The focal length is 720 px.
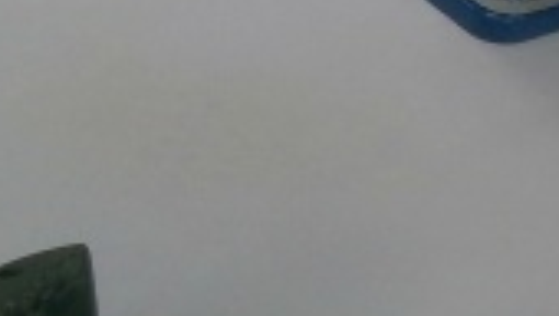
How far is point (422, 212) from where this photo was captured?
205mm

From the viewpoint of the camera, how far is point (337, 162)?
22.3 centimetres

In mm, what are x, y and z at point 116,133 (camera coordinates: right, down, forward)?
(-51, -7, 236)

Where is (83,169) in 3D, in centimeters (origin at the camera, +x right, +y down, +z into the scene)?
(-5.8, 0.4, 22.3)

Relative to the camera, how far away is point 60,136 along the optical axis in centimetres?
23.6

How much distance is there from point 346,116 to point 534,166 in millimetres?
63

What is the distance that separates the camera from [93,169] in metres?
0.22

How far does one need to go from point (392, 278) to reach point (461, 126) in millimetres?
72

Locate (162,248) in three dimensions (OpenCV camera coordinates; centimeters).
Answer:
(-3.1, 2.5, 19.7)

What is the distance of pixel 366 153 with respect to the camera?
0.741 ft

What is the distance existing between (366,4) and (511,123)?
0.09 meters

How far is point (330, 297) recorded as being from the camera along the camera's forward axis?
7.17 inches

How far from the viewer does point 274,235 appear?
0.656ft

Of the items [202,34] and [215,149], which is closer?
[215,149]

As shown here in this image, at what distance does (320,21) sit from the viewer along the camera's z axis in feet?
0.95

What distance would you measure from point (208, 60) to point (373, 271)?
4.51 inches

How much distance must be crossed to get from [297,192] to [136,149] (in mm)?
54

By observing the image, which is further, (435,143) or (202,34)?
(202,34)

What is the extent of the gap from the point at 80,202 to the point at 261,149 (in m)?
0.06

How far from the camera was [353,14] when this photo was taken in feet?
0.96
